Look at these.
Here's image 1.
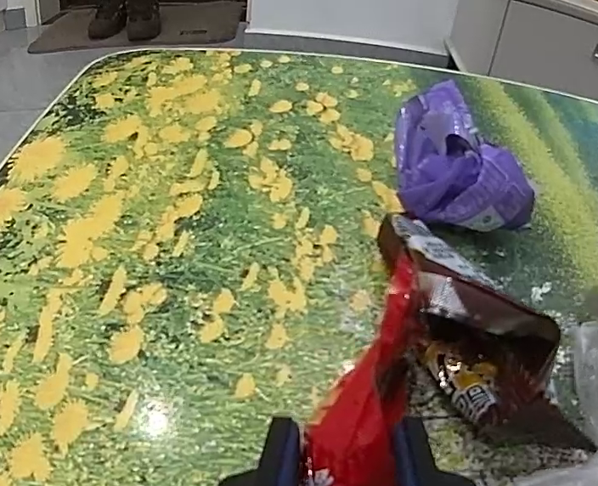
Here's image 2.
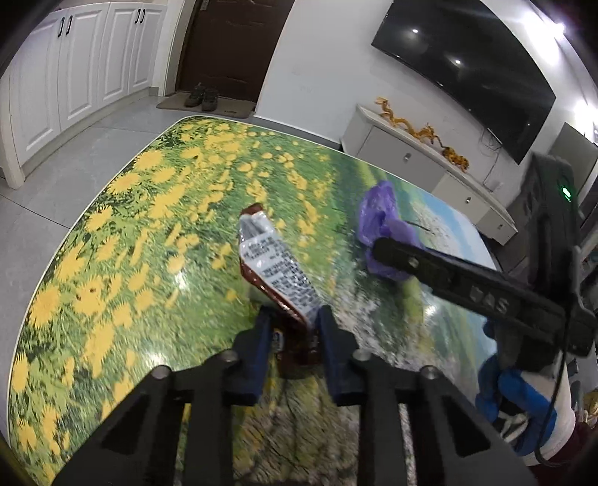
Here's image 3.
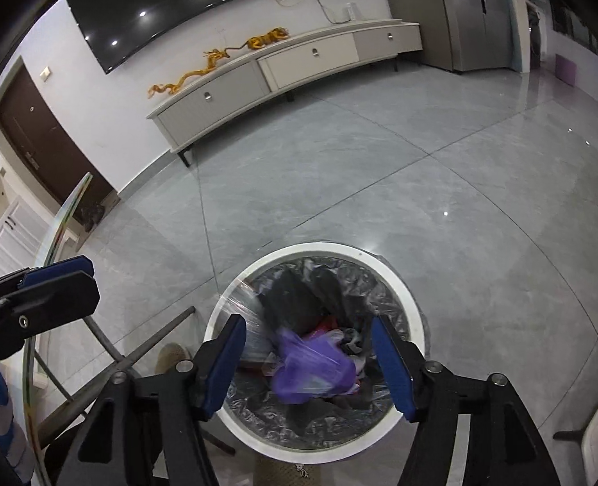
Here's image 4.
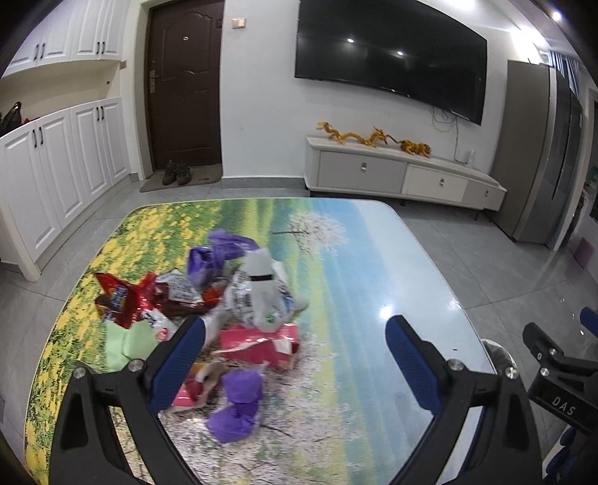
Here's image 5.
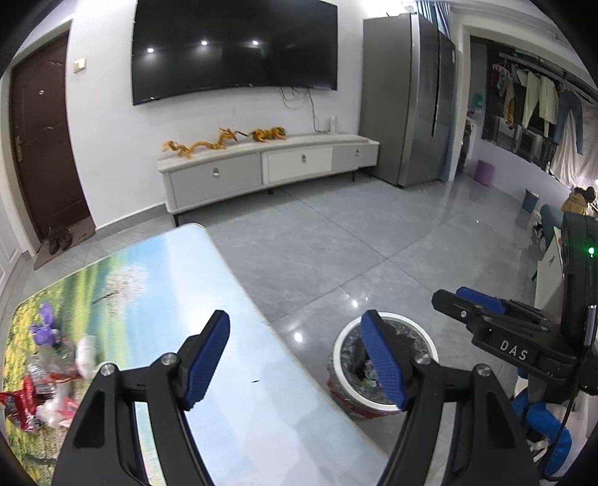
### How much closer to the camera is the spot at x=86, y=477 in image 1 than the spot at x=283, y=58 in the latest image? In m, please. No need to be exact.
1.08 m

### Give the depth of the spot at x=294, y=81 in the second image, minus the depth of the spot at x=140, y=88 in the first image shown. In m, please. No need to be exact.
0.83 m

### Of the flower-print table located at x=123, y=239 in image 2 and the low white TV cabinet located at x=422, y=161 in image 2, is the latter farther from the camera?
Yes

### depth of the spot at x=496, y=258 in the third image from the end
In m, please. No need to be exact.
0.43 m

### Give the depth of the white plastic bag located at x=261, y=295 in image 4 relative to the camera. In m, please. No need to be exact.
0.18 m

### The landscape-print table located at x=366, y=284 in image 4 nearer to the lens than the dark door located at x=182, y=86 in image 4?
Yes

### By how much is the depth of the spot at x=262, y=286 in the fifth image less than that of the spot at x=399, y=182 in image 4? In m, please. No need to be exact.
0.41 m

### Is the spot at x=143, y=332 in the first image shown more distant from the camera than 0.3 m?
No

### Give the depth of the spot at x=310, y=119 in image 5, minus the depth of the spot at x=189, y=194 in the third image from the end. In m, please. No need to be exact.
0.65 m

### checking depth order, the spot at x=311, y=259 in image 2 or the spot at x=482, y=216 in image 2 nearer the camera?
The spot at x=311, y=259 in image 2

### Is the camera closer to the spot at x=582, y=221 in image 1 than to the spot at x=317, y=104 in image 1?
Yes

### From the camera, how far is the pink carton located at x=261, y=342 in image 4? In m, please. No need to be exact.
0.17 m

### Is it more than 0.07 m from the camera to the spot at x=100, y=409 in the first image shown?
Yes

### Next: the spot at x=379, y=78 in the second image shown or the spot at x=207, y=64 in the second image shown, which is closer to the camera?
The spot at x=379, y=78 in the second image shown

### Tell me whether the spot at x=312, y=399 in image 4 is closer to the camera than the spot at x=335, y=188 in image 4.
Yes

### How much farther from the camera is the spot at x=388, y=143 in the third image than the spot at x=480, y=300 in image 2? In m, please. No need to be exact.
0.71 m

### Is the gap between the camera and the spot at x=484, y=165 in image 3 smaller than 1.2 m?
Yes

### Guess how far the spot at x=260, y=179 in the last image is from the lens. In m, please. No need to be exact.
1.45 m

